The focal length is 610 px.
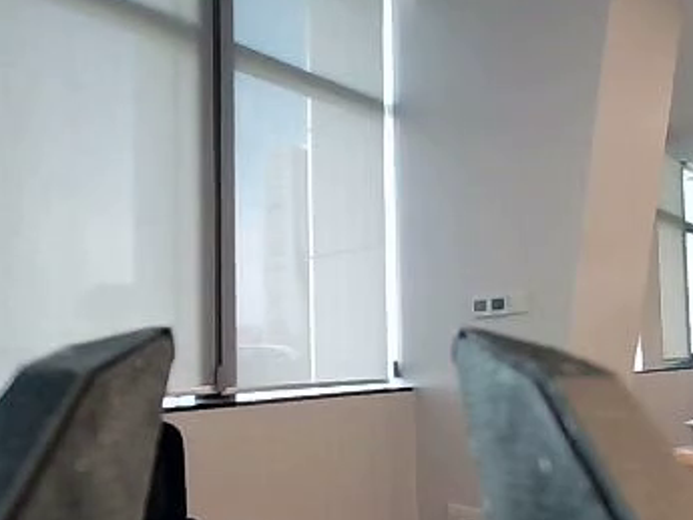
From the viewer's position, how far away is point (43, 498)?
58 mm

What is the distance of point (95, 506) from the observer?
0.069 meters

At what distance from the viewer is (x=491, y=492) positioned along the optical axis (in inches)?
3.31

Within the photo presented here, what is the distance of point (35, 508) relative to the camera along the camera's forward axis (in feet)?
0.187

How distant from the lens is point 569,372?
2.96 inches

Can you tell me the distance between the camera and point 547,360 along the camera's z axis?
0.256ft

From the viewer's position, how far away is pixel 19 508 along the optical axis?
0.055 m
